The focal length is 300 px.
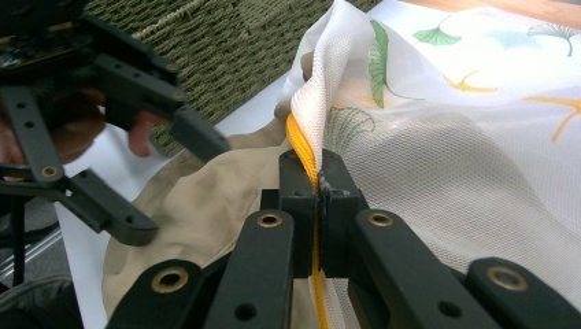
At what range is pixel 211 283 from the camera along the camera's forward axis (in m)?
0.062

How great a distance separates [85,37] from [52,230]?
4.313 feet

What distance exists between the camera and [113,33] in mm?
168

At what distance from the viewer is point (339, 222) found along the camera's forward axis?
8.0 cm

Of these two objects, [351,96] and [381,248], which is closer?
[381,248]

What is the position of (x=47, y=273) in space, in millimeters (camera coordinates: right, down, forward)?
(-834, 376, 1017)

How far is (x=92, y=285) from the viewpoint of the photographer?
0.252 meters

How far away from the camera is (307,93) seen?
11.9 centimetres

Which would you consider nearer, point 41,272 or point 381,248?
point 381,248

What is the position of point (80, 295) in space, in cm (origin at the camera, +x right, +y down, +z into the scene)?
(-17.7, 11.1, 24.9)

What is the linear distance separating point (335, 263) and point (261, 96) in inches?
11.47

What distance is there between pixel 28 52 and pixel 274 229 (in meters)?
0.142

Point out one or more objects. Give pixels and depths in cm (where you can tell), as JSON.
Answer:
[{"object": "garment", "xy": [206, 199]}, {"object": "basket wall", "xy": [226, 47], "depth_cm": 29.9}, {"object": "yellow drawstring", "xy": [302, 147], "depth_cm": 10.1}, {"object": "mesh bag", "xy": [439, 158]}]

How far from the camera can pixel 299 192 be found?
84mm

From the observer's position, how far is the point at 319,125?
0.357 feet

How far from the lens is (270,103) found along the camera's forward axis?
338 millimetres

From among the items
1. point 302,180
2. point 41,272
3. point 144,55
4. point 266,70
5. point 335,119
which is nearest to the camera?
point 302,180

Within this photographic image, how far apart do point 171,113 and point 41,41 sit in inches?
2.57
